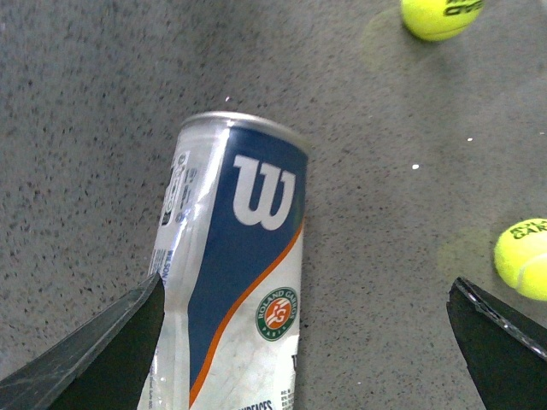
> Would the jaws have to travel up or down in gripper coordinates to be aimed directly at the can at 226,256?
In the end effector's frame, the vertical direction toward the can at 226,256 is down.
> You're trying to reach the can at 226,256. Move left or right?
Looks like left.
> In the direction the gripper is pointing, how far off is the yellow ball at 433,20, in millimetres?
Approx. 243 millimetres.
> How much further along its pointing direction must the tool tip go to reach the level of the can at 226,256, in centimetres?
Still 4.6 centimetres.
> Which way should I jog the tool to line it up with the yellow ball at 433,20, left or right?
From what I can see, right.
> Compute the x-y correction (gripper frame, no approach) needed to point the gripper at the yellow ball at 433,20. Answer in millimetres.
It's 123 millimetres right and 65 millimetres up in the gripper's frame.
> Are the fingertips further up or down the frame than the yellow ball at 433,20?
The fingertips are further down in the frame.
